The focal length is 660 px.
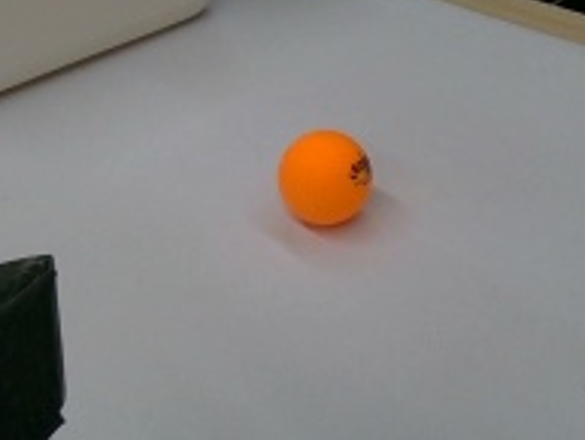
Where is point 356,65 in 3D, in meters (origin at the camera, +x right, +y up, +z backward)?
(0.039, 0.092, -0.395)

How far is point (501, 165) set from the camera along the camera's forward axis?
0.30 m

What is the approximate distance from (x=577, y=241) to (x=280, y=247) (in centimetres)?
12.0

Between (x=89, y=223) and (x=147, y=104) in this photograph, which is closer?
(x=89, y=223)

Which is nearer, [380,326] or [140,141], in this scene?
[380,326]

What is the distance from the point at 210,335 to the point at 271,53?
0.23 metres

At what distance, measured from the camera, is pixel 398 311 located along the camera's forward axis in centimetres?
24.3

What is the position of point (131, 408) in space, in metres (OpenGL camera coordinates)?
(-0.053, -0.063, -0.221)

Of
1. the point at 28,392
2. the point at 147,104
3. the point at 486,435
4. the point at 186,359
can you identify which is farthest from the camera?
the point at 147,104

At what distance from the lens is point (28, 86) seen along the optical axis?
403 mm

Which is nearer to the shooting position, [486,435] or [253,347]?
[486,435]

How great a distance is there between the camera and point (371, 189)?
301 mm

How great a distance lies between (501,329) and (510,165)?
10.1 centimetres

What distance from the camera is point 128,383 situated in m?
0.23

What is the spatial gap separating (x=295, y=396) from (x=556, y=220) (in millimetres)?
135

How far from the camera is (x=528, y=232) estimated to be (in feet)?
0.88

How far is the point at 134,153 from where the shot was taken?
1.109 ft

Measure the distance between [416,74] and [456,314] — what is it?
0.18 m

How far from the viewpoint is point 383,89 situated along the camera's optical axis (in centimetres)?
36.9

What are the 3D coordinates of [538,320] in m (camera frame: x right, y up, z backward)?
(0.088, -0.036, -0.233)

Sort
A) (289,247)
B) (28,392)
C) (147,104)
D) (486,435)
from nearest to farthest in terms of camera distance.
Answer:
(28,392) → (486,435) → (289,247) → (147,104)

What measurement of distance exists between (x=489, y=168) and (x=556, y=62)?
11.7 cm

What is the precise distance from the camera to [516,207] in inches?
11.06
